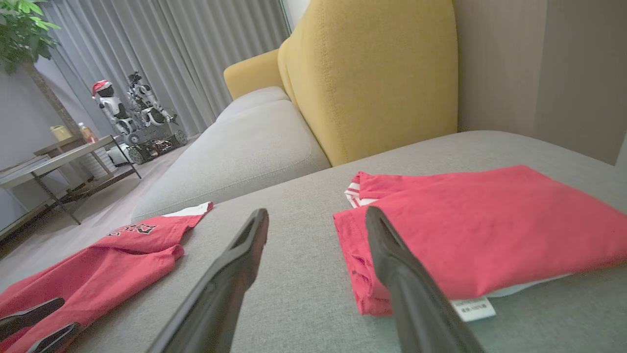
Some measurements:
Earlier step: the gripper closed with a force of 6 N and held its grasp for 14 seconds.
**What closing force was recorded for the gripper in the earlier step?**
The recorded closing force of the gripper was 6 N.

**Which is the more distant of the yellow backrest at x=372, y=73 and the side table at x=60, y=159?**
side table

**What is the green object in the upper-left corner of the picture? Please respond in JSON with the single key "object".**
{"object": "plant"}

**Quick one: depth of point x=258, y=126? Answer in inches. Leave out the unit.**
37.0

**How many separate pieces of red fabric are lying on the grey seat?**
There are two separate pieces of red fabric lying on the grey seat.

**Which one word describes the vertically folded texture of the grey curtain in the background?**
Pleated

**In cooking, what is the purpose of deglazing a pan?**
To loosen browned residue for a sauce

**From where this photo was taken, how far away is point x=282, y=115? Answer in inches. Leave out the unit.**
41.0

